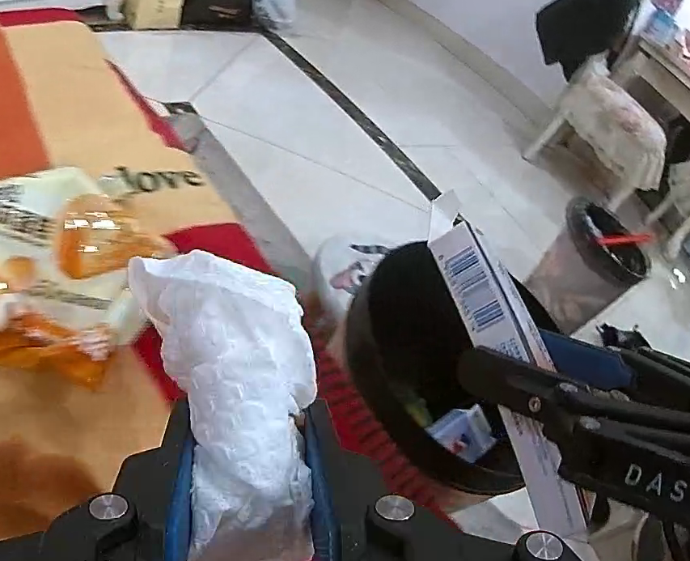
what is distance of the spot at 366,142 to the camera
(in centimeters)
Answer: Somewhere near 152.5 cm.
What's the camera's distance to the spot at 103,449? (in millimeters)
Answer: About 182 mm from the camera.
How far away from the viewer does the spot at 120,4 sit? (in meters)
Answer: Close to 1.484 m.
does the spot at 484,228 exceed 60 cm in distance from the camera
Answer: yes
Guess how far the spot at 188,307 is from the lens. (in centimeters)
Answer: That's 11.7 cm.
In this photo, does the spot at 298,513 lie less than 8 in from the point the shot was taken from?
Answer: yes
